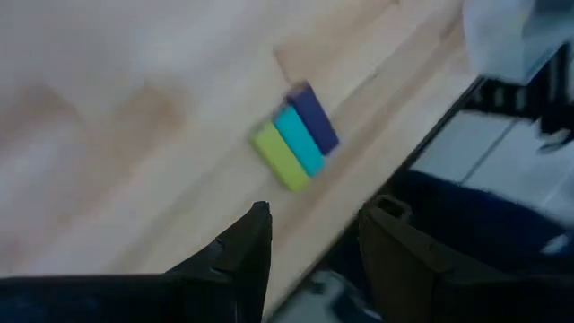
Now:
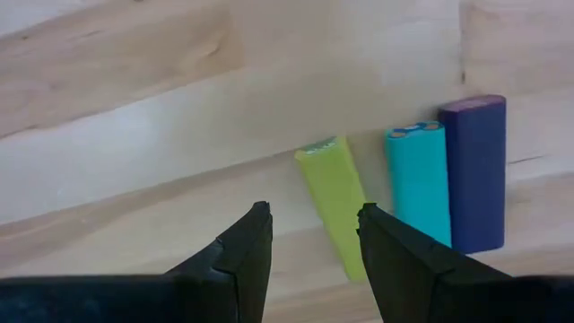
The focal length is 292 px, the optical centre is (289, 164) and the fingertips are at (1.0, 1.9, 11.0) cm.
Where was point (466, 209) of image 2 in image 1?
[319, 136]
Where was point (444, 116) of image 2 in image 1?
[289, 100]
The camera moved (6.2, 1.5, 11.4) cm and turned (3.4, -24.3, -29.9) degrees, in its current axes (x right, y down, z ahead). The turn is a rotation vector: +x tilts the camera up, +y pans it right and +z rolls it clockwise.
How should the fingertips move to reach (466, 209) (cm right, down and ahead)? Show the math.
Match in image 1: (319, 136)
Lens distortion: small
Without the rotation = (319, 136) rotated by (-3.4, 24.3, 29.9) degrees = (460, 207)
Shift in x = 460 − 466 = -6 px, too small to triangulate
Depth ≈ 13.7 cm
Right of the camera = (x − centre x) × depth / focal length = (466 − 289) × 13.7 / 292 = 8.3 cm
Down from the camera = (y − centre y) × depth / focal length = (209 − 164) × 13.7 / 292 = 2.1 cm
From the fingertips = (right, down, depth) − fingertips = (8.3, 2.1, 13.7) − (1.0, 1.9, 11.0) = (7.3, 0.2, 2.7) cm
Would closing now pinch that exact spot? no
